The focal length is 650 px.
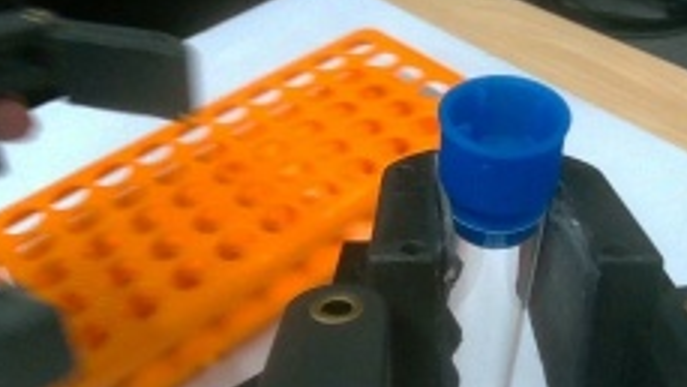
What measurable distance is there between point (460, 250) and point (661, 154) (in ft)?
1.055

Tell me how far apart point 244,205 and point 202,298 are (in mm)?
55

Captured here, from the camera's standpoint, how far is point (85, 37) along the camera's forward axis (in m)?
0.189

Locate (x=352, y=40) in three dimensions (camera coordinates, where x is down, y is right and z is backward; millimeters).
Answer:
(-94, 7, -400)

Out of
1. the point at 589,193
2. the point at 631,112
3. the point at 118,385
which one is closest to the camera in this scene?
the point at 589,193

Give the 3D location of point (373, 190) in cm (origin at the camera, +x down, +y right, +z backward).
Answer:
(-0.2, 1.5, -30.2)

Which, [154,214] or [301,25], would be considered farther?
[301,25]

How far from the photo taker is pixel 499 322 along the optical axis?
0.279 feet

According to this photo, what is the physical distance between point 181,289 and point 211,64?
259mm

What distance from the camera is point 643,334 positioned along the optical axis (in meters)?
0.071

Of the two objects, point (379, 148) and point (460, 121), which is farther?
point (379, 148)

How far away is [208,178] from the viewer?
1.076 ft

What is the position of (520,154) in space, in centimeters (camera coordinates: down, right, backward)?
(-0.4, 1.8, -6.4)

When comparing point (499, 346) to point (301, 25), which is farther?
point (301, 25)

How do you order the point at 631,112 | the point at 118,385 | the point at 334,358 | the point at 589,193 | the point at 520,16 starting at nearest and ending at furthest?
the point at 334,358
the point at 589,193
the point at 118,385
the point at 631,112
the point at 520,16

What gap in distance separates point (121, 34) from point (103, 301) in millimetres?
133

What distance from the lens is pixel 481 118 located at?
0.070m

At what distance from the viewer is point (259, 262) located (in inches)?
11.18

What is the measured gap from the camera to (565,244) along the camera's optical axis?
76 millimetres

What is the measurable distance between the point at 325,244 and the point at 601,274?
250 mm

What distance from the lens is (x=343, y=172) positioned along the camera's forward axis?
317 mm

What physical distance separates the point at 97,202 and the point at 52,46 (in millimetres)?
152

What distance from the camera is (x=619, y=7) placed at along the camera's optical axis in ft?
5.012
